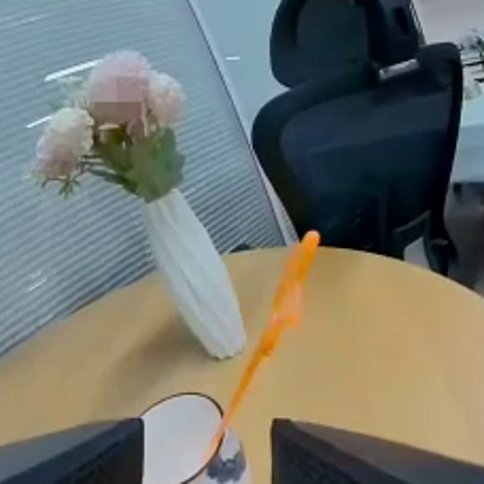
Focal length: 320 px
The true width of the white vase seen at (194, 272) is 64 millimeters.
